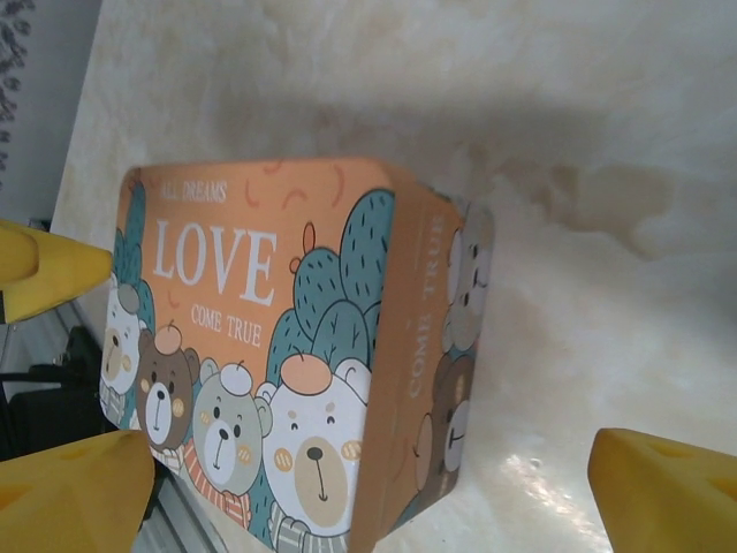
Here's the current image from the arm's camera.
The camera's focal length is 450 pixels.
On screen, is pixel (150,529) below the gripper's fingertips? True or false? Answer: True.
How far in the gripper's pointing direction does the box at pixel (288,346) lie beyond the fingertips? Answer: About 0.052 m along the axis.
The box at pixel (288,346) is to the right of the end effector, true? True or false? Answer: false
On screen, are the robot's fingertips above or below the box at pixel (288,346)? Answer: In the picture, the robot's fingertips are below the box at pixel (288,346).
